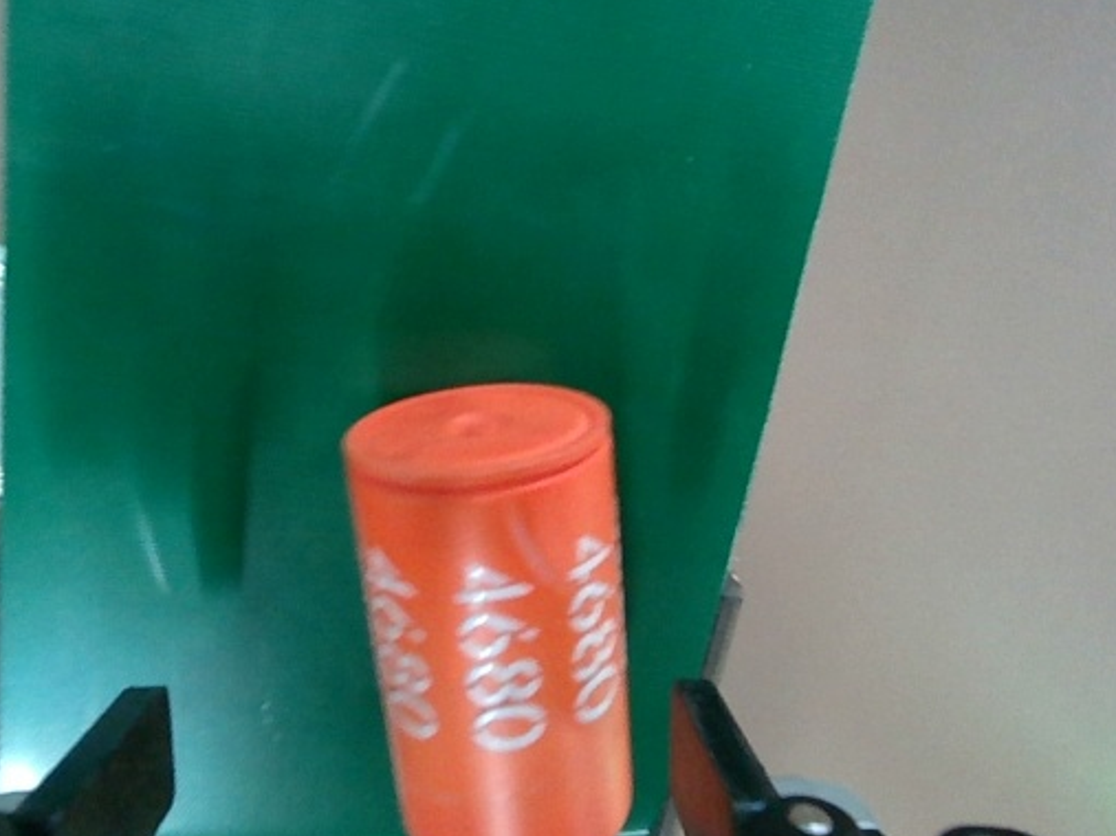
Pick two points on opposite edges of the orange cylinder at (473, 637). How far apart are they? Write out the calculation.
Physical size ≈ 4.5 cm
Edges: (376, 647), (621, 623)
Apparent size = √((621 - 376)² + (647 - 623)²) = 246 px
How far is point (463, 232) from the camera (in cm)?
15.7
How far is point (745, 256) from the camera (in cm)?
16.7
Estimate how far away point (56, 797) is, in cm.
11.5
